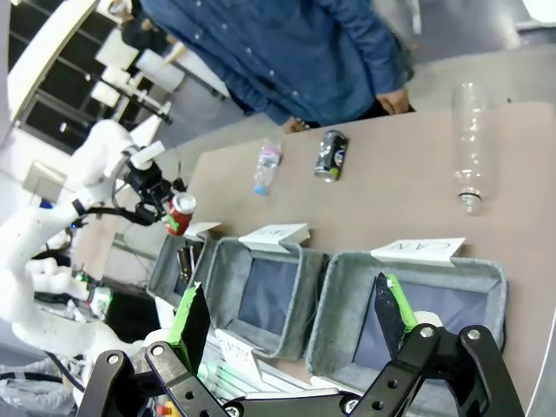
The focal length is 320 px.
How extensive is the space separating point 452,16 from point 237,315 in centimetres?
223.9

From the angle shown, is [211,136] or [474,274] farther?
[211,136]

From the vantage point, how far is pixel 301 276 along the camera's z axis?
1.825 feet

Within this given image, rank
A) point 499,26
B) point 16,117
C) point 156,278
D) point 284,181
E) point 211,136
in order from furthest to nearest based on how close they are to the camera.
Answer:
point 16,117
point 211,136
point 499,26
point 156,278
point 284,181

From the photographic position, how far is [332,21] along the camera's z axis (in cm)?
58.4

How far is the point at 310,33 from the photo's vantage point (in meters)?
0.593

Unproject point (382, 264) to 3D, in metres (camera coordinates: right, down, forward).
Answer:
(0.173, 0.087, 0.518)

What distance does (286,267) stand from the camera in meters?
0.709

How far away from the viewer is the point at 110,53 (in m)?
4.024

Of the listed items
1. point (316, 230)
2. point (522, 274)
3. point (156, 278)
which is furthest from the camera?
point (156, 278)

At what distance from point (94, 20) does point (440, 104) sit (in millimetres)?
6129

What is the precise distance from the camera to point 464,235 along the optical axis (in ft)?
1.535

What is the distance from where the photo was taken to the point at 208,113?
3753mm

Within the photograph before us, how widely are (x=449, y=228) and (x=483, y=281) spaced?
0.119 metres

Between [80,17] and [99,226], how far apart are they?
4.973 m

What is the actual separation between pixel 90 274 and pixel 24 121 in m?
5.023

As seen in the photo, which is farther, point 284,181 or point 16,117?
point 16,117

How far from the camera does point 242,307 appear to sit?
0.749m

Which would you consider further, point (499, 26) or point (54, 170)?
point (54, 170)

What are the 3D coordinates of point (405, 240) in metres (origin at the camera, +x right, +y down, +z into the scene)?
(0.210, 0.044, 0.508)

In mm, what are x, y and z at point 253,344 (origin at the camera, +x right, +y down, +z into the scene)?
(-57, 261, 594)

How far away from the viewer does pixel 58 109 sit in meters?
4.891

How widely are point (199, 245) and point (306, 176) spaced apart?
15.40 inches
